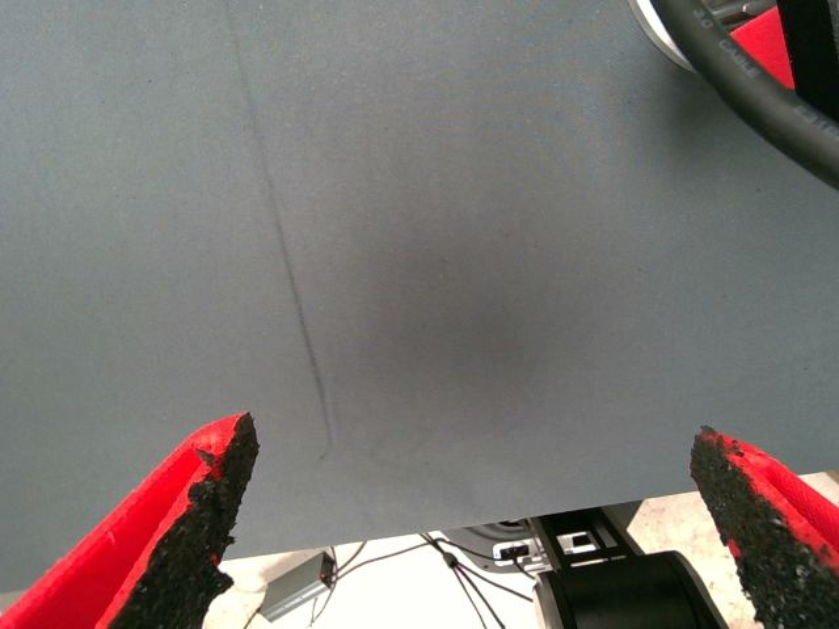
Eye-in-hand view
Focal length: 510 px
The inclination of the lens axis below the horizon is 70 deg.
